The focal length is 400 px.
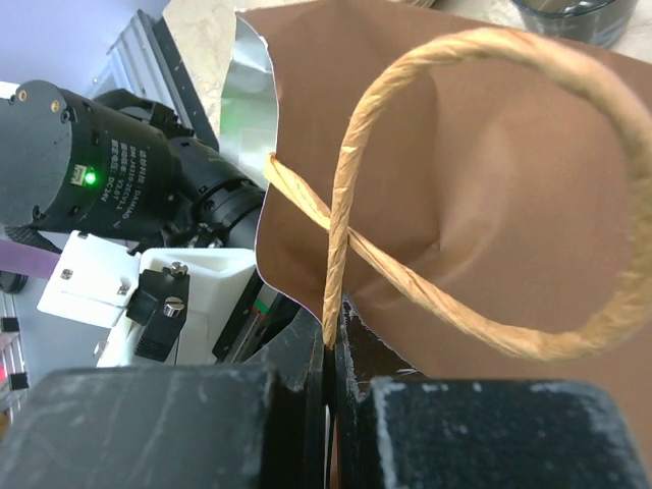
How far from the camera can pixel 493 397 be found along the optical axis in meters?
0.032

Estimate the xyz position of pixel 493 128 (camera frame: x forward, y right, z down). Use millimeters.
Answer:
(183, 73, -56)

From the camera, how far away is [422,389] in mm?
33

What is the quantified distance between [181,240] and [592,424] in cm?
19.2

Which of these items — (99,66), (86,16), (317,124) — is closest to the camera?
(317,124)

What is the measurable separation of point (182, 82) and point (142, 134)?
0.458 meters

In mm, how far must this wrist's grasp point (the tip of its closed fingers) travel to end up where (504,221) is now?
92

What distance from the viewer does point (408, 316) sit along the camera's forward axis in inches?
5.97

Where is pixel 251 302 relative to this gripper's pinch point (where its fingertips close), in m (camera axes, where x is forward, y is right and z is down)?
(0.019, -0.033, 0.004)

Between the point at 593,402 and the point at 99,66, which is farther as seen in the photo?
the point at 99,66

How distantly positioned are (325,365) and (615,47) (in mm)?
352

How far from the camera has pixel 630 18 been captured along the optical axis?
0.278 metres

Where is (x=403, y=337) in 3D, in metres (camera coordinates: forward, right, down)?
(0.151, 0.026, 0.033)

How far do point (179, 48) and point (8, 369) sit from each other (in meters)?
0.630

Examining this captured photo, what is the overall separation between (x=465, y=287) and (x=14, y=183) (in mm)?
190

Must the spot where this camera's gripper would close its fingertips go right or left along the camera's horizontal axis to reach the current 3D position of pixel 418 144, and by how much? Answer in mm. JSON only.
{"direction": "right", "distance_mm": 36}

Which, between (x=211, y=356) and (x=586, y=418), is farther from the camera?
(x=211, y=356)

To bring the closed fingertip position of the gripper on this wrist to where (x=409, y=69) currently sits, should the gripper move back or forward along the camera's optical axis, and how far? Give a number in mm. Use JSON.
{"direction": "back", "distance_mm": 69}

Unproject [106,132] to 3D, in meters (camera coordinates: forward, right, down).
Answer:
(0.158, -0.091, -0.047)

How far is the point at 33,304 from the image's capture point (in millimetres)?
712

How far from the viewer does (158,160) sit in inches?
7.15

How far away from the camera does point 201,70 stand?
1.806 ft

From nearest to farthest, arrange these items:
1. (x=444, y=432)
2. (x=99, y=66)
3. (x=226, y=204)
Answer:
(x=444, y=432), (x=226, y=204), (x=99, y=66)

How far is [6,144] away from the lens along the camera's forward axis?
0.157 meters

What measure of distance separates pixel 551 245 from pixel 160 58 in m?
0.627

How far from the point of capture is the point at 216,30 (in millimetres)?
543

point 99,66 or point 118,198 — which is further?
point 99,66
